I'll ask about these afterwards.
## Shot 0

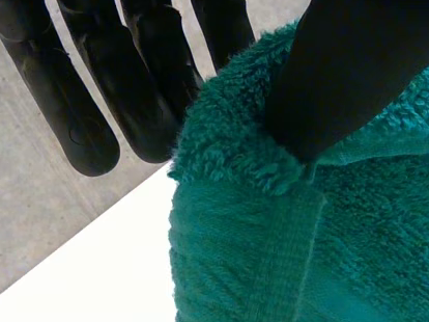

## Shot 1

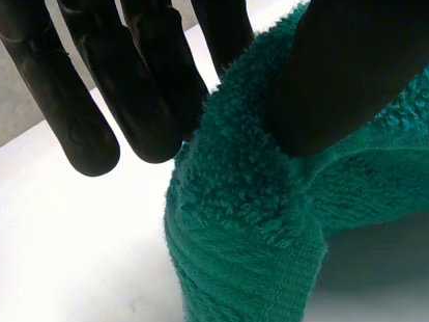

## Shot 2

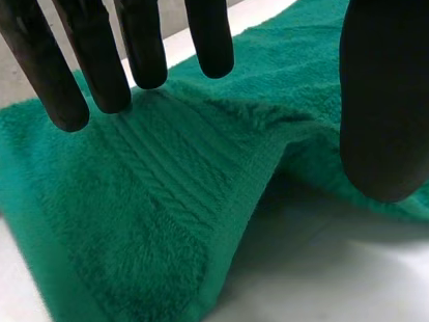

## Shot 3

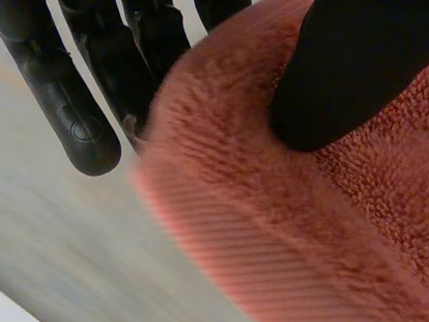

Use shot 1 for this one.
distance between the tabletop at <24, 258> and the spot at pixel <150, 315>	161 millimetres
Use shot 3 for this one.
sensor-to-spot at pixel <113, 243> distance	502 millimetres
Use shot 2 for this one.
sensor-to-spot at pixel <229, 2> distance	716 millimetres
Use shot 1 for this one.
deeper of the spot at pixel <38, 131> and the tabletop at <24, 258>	the spot at pixel <38, 131>
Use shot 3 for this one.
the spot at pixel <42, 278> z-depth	501 millimetres
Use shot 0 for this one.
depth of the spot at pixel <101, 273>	505 millimetres
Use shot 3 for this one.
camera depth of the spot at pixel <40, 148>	502 millimetres
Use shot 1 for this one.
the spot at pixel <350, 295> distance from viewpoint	200 millimetres
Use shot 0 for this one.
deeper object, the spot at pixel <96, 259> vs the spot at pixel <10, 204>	the spot at pixel <10, 204>
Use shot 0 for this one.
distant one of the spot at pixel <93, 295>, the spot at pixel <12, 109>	the spot at pixel <12, 109>
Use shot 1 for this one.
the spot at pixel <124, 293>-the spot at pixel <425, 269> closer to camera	the spot at pixel <425, 269>
